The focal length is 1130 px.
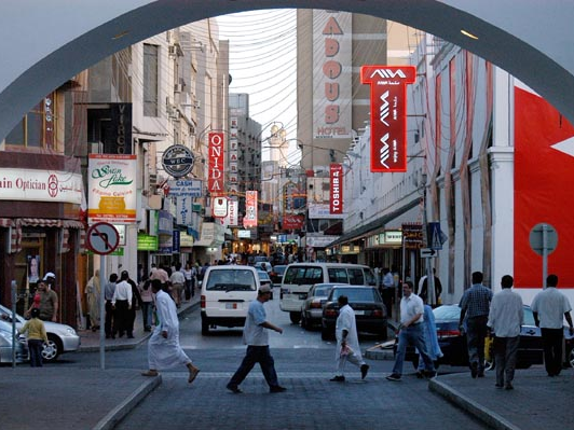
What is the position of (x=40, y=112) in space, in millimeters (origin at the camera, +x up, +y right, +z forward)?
(2787, -6703, 30715)

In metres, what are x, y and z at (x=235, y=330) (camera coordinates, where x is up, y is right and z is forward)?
(-3.66, -1.63, 35.84)

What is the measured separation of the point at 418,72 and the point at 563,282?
64.1 feet

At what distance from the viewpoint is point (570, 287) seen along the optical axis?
31.1m

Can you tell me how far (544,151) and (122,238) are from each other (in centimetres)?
1306

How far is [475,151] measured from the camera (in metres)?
34.3

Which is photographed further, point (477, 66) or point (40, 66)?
point (477, 66)

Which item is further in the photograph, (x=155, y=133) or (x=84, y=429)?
(x=155, y=133)

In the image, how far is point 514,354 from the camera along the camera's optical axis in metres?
16.0

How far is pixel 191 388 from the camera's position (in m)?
18.2

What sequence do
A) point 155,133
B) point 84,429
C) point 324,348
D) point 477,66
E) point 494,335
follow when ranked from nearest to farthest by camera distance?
point 84,429, point 494,335, point 324,348, point 477,66, point 155,133

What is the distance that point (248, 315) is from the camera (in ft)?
57.7

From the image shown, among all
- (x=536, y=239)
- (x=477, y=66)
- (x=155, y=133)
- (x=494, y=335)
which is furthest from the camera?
(x=155, y=133)

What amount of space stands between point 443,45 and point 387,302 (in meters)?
9.50

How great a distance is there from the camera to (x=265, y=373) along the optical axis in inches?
682

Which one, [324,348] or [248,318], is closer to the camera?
[248,318]

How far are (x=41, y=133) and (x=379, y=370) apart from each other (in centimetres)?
1289

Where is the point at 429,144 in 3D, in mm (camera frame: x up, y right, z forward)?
(2774, 5655, 44735)

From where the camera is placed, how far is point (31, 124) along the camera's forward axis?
99.1 feet

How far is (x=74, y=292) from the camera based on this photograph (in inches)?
1281

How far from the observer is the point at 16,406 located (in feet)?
45.4

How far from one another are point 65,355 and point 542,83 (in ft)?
51.6

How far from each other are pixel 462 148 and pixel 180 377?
18867 mm
